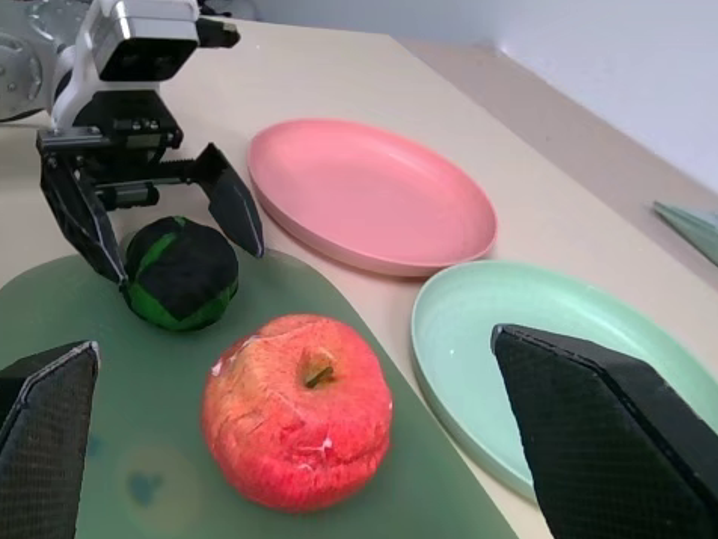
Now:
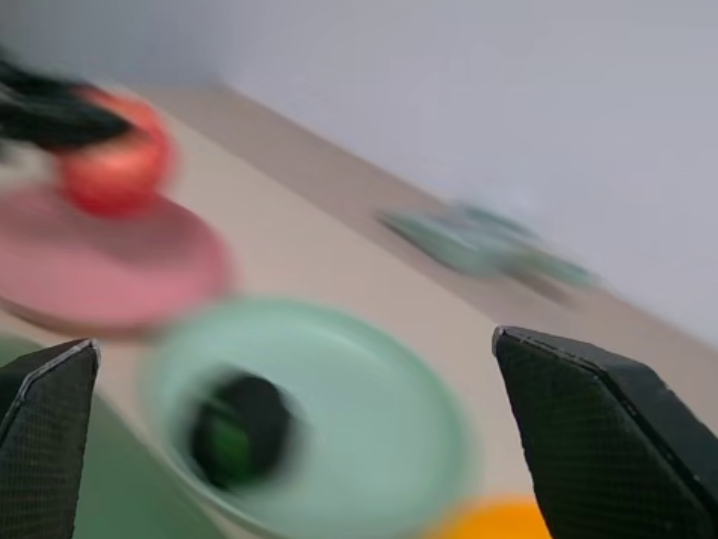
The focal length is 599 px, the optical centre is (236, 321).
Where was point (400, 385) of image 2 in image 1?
hidden
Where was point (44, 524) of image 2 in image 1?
on the gripper
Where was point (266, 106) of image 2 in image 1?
[534, 72]
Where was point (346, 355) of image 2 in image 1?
[609, 342]
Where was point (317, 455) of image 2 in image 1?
hidden
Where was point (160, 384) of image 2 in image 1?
[424, 327]
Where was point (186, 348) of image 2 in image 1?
[448, 299]
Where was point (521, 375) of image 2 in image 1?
on the gripper
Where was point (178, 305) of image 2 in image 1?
[441, 258]
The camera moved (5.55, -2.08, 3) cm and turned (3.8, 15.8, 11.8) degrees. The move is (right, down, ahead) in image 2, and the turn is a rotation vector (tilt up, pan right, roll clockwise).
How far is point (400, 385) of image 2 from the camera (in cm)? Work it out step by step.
Match in image 1: hidden, so can't triangulate
Depth ≈ 38.7 cm
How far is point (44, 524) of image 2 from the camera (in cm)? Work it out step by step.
Match in image 1: it moves with the camera, so can't triangulate
Depth ≈ 7.6 cm
